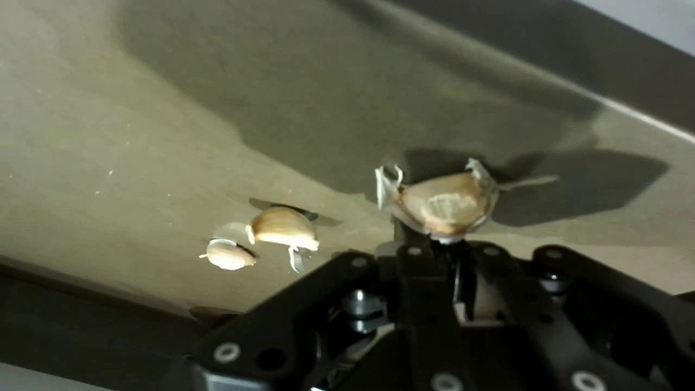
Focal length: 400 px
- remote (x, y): not in the image
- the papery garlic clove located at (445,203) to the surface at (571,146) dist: 4.1 centimetres
